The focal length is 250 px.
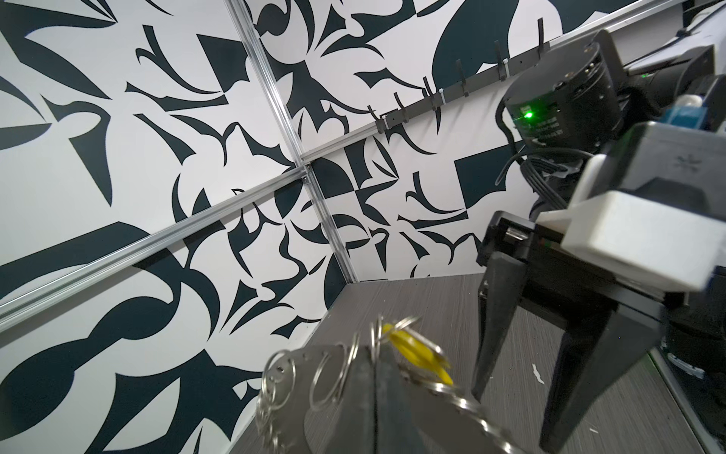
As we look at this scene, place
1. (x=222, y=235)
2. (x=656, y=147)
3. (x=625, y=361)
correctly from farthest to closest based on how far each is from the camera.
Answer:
(x=222, y=235) > (x=625, y=361) > (x=656, y=147)

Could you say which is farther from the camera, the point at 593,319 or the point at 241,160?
the point at 241,160

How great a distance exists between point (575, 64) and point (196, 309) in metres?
0.686

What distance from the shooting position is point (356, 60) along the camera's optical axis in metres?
0.682

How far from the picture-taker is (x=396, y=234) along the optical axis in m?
0.845

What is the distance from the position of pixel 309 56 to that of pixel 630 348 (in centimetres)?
83.7

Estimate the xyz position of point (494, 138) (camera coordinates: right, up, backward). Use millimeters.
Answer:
(299, 179, -625)

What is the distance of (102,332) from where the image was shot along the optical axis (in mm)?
420

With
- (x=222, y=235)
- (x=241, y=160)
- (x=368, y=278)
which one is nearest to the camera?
(x=222, y=235)

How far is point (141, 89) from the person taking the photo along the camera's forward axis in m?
0.514

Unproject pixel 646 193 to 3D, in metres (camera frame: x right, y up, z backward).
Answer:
(0.086, 0.007, -0.080)

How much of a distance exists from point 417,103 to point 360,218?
0.396 m

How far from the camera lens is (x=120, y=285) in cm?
44.7

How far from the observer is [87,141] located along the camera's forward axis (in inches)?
17.22

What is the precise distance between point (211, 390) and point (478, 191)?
2.503ft

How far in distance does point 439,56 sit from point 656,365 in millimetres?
655

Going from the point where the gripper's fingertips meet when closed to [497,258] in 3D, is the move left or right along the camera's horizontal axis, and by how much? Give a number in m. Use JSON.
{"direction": "right", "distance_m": 0.078}

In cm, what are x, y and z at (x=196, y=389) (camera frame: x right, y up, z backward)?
(-35.7, -32.8, -51.3)

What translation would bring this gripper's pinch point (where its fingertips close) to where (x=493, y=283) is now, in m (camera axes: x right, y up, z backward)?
(0.074, 0.013, -0.060)

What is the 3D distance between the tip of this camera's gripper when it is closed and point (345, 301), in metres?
0.780

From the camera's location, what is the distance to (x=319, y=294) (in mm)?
849

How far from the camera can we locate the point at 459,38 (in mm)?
573

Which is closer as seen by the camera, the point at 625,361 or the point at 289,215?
the point at 625,361

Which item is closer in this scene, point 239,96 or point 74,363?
point 74,363

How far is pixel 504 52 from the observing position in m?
0.550

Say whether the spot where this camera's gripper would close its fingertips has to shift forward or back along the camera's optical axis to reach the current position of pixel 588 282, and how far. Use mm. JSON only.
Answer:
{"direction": "forward", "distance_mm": 43}

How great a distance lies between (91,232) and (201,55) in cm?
45.4
